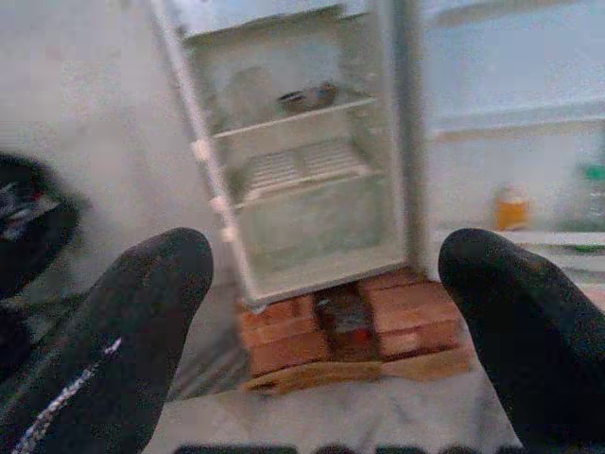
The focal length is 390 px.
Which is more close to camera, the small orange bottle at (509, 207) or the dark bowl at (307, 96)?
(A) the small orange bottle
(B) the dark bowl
A
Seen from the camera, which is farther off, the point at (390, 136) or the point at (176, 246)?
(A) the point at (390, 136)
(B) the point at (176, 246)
A
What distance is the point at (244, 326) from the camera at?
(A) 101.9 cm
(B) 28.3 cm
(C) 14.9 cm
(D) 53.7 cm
A
